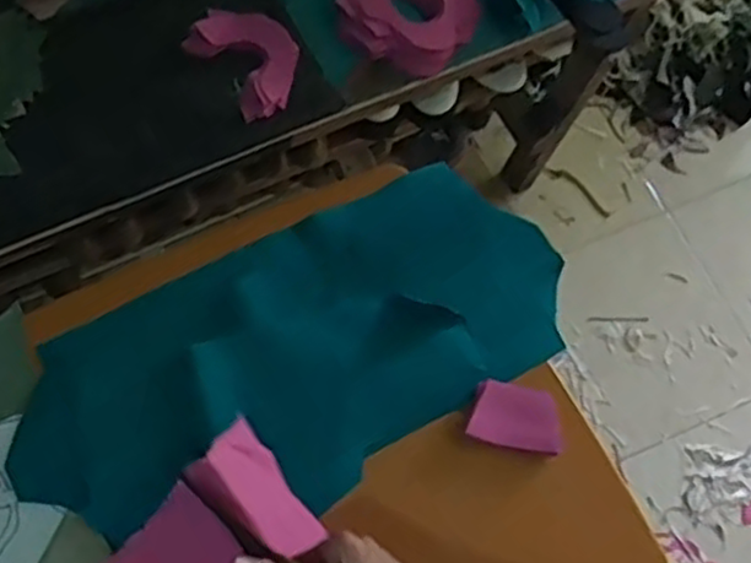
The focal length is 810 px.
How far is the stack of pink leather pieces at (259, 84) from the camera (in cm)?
91.5
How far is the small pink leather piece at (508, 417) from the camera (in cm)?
70.7
